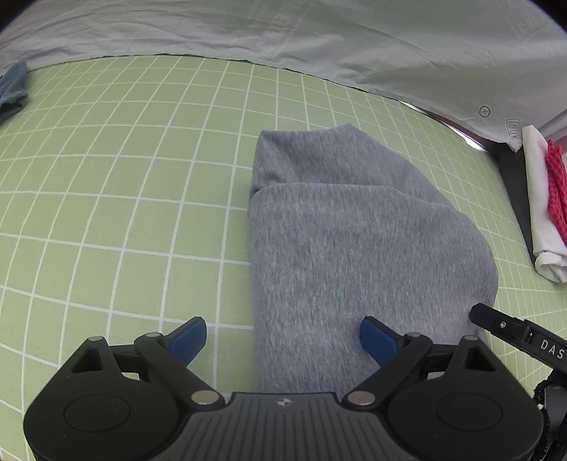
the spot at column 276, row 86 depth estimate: 310 mm.
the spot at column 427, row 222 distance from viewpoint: 180 mm.
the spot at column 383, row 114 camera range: 361 mm.
